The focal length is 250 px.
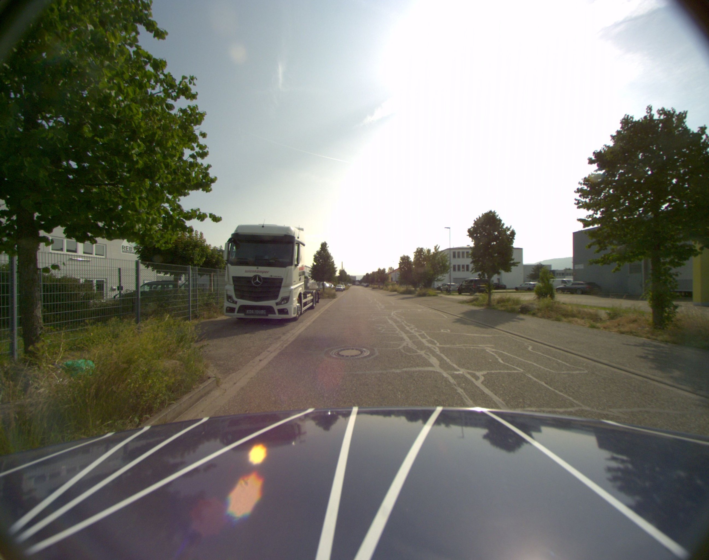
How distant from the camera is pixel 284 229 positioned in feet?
33.4

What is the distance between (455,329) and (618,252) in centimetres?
503

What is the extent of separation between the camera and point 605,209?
722 centimetres

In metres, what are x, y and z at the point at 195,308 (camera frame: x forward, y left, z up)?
(9.57, 6.15, -0.99)

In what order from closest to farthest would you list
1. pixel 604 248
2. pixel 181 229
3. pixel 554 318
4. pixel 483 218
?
pixel 181 229 → pixel 604 248 → pixel 554 318 → pixel 483 218

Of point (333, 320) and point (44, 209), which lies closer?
point (44, 209)

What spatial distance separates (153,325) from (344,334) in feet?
22.8

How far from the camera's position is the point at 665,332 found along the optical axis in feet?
21.3

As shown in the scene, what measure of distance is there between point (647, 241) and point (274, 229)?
10.8 metres

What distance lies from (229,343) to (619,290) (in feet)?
123

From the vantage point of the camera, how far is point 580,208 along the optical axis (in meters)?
8.34

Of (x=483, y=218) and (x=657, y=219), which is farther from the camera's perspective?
(x=483, y=218)

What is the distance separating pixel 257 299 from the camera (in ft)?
28.1

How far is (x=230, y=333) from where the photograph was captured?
7888mm

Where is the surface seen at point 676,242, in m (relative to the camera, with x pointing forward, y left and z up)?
(6.39, -8.21, 1.02)

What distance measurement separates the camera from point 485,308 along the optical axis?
14619 millimetres

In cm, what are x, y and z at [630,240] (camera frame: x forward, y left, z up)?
(757, -835, 128)

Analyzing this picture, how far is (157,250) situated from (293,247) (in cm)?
616

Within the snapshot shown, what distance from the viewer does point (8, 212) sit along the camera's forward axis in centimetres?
218

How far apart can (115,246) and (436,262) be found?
1557 inches

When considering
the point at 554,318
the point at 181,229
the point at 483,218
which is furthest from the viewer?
the point at 483,218

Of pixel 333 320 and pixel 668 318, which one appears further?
pixel 333 320

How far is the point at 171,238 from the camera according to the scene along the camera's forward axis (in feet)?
11.3
